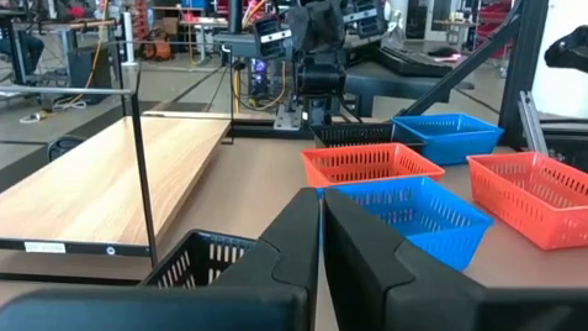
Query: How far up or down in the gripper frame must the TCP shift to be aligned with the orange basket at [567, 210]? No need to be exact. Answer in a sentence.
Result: Moving 17 cm down aligns it.
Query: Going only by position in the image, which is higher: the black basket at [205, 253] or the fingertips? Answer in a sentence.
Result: In the image, the fingertips appear higher than the black basket at [205, 253].
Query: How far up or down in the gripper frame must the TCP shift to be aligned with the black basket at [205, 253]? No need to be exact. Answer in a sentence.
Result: Moving 16 cm down aligns it.
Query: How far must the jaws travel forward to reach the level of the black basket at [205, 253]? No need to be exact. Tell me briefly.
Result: About 20 cm along the axis.
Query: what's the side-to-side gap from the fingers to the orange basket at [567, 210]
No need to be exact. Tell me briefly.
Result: Something like 30 cm to the right.
